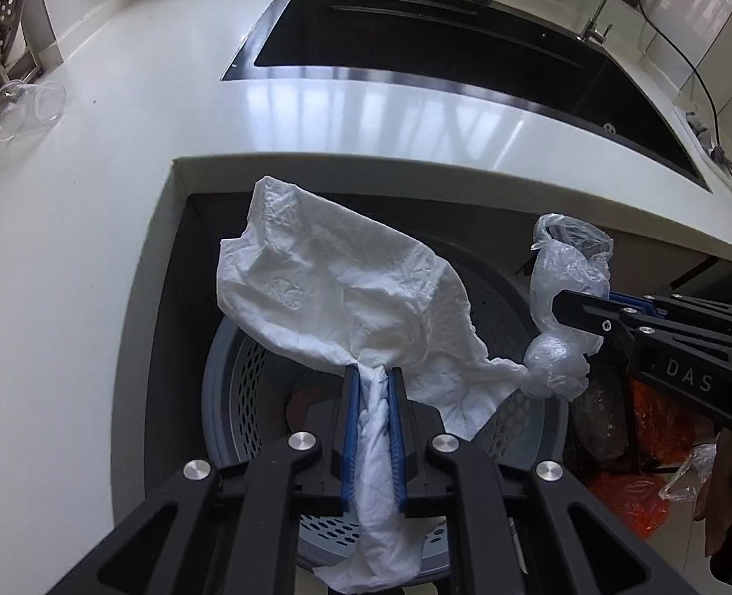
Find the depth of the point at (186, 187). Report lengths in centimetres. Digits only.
20.5
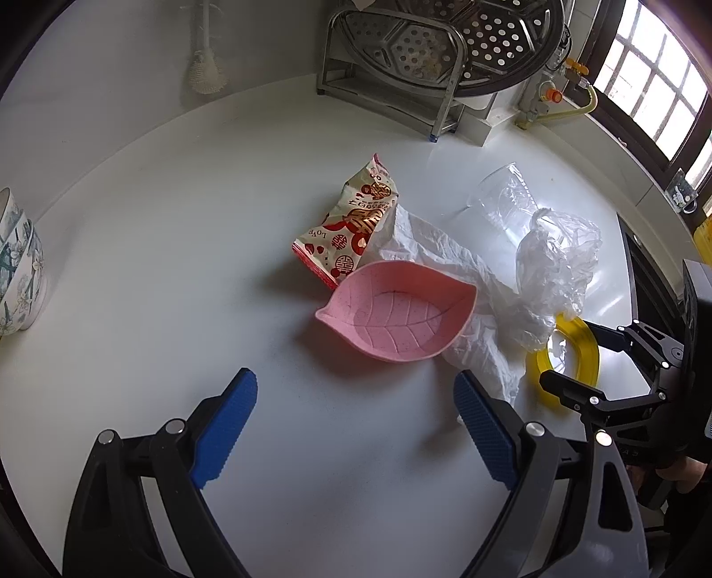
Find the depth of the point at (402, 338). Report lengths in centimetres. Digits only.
16.4
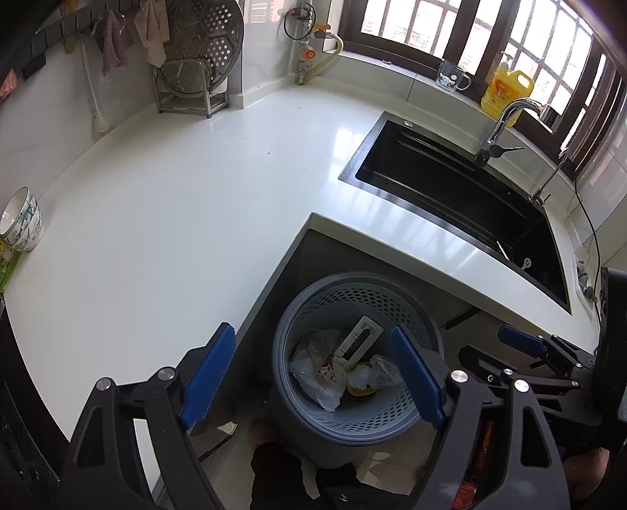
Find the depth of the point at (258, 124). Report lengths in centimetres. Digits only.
47.5
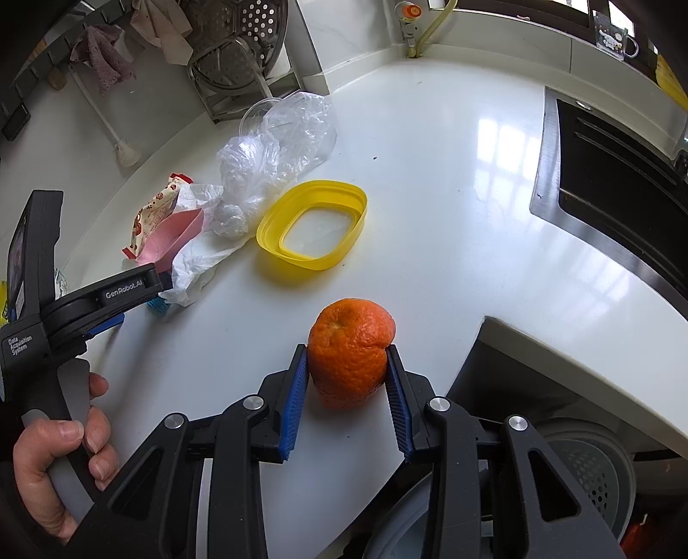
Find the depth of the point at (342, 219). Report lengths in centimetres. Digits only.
18.7
